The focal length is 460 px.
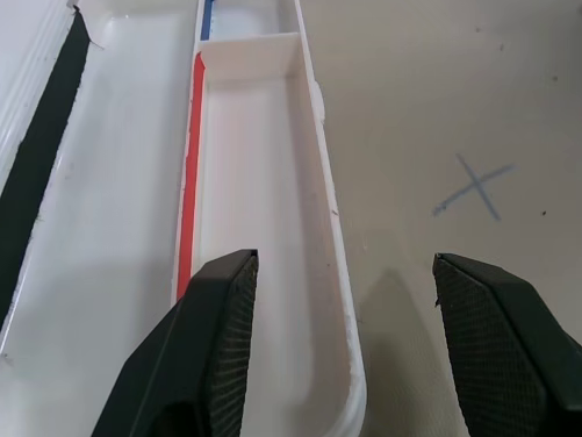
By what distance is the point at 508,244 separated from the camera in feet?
0.408

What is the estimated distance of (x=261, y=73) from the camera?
170 millimetres

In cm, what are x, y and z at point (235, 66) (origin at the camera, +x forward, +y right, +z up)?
(16.8, -2.0, 5.4)

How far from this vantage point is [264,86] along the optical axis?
0.554ft

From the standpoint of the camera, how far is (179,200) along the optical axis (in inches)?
5.25

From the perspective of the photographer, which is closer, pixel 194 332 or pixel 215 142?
pixel 194 332

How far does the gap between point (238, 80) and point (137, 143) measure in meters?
0.043

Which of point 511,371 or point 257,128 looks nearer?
point 511,371

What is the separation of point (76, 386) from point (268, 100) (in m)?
0.108

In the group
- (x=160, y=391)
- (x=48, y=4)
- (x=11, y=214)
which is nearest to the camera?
(x=160, y=391)

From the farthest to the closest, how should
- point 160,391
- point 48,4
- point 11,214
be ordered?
point 48,4 → point 11,214 → point 160,391

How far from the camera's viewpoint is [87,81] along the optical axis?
0.181 meters

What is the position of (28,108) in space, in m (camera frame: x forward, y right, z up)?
(0.143, -0.079, 0.033)

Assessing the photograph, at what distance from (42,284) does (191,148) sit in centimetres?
5.7

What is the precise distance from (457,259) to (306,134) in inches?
2.86

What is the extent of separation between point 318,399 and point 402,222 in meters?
0.057

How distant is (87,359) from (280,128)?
0.091 meters

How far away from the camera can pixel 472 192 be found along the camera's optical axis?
0.138 meters

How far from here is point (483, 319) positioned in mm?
74

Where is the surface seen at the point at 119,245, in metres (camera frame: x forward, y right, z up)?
(0.133, -0.049, -0.008)

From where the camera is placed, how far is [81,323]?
0.389 ft

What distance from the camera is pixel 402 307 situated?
11.5cm
